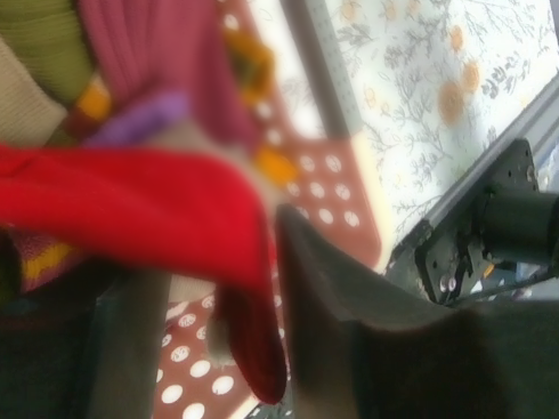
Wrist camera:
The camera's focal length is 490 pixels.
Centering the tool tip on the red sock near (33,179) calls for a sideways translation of 42 mm to the left.
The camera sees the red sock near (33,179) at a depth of 107 mm.
